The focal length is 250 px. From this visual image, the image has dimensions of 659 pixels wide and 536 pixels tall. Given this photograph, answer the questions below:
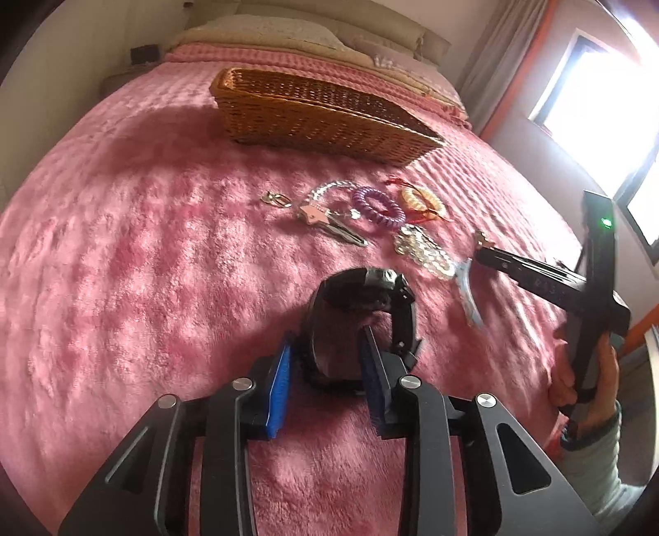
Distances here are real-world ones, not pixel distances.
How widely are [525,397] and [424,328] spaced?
123mm

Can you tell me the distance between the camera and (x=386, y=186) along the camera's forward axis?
0.263m

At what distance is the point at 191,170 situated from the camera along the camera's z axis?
7.19 inches

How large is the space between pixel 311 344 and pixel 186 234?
0.353ft

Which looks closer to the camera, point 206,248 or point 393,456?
point 393,456

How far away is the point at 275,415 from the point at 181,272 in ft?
0.327

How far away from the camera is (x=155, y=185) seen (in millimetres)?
160

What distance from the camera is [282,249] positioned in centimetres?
16.2

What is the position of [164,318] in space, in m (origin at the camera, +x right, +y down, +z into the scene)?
(-0.085, 0.023, 0.109)

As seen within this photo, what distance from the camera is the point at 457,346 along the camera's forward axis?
0.158m

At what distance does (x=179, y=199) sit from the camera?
0.522 feet

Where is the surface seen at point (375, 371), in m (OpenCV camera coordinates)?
(0.016, 0.034, 0.083)

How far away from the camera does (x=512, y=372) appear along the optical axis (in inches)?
6.26

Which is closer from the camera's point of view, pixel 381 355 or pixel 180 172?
pixel 381 355

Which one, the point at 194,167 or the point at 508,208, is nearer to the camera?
the point at 194,167

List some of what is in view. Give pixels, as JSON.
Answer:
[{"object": "bright window", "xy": [593, 111]}]

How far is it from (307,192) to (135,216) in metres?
0.141

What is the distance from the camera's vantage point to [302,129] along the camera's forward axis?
224 mm
